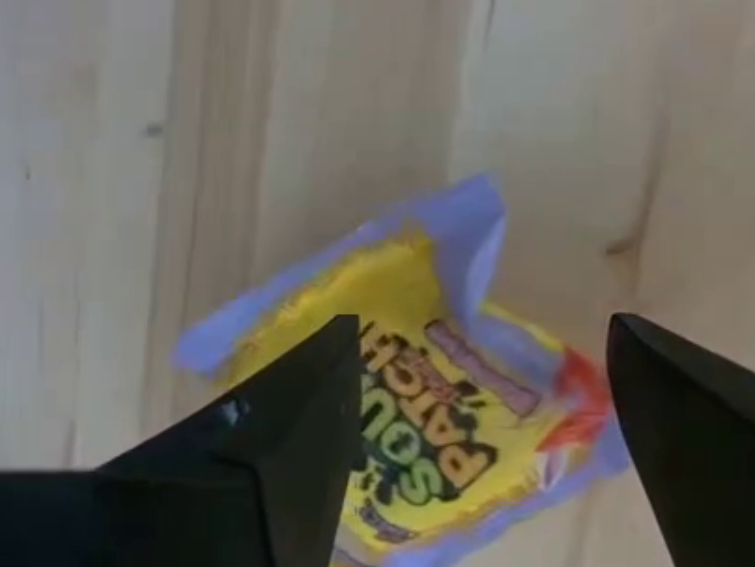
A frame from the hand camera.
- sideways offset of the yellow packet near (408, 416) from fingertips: left 1.8 centimetres
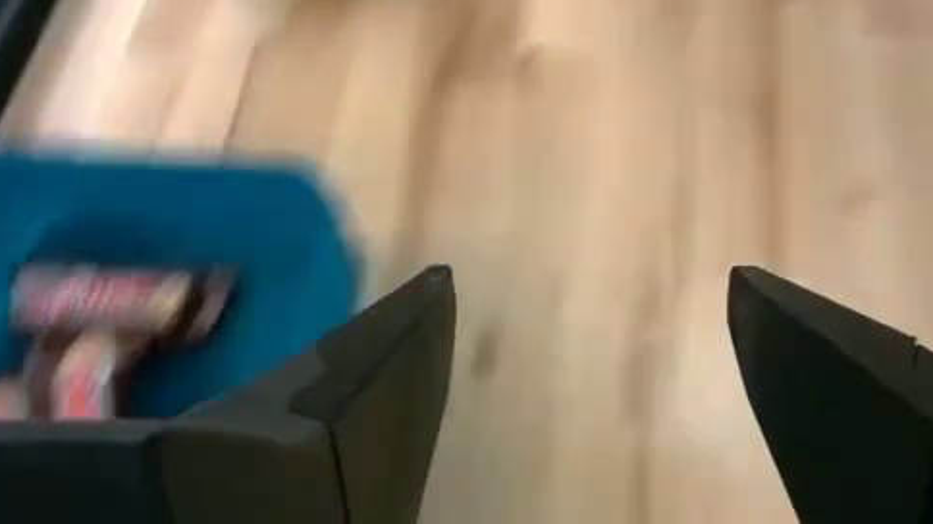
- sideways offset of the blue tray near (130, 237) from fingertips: left 20.5 centimetres
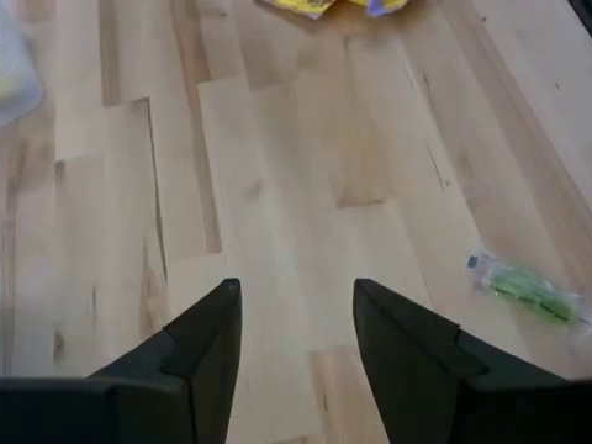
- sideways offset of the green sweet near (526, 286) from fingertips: right 15.8 centimetres
